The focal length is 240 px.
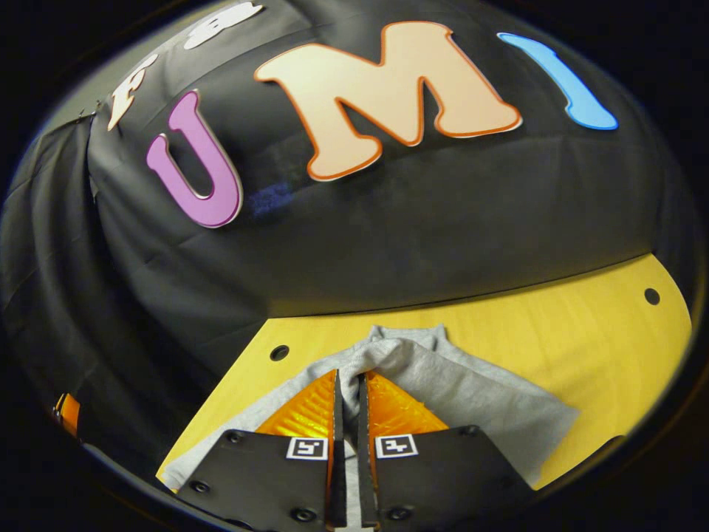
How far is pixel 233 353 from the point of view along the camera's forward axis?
2.296ft

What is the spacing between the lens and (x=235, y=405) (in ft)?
1.245

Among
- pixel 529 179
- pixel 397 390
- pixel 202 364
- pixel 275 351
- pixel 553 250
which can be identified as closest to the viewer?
pixel 397 390

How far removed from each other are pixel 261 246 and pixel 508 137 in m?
0.531

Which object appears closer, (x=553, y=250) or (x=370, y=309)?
(x=553, y=250)

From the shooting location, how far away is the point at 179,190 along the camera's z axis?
0.388 meters

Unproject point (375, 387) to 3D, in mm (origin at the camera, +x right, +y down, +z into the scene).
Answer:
(12, 73, 111)

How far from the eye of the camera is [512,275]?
1.285 ft

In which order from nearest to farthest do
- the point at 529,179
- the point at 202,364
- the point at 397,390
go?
the point at 397,390 < the point at 529,179 < the point at 202,364

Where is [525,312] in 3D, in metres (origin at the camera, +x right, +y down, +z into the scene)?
(0.326, 0.097, 0.357)

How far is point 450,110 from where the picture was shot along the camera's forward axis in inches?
10.44

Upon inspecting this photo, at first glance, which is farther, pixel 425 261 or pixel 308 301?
pixel 308 301

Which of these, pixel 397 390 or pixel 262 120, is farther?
pixel 262 120

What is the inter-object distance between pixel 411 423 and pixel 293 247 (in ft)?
1.431

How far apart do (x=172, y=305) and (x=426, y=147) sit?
2.608 ft

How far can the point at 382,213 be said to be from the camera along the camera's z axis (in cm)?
39.1

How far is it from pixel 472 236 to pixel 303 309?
437 millimetres

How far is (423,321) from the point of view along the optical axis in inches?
18.00

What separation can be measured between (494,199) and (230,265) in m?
0.586

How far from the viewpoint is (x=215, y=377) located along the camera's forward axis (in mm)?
767

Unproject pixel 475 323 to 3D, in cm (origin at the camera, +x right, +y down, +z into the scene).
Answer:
(22.9, 12.1, 39.4)

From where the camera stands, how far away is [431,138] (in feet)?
0.985

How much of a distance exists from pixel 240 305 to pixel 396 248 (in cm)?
47.0
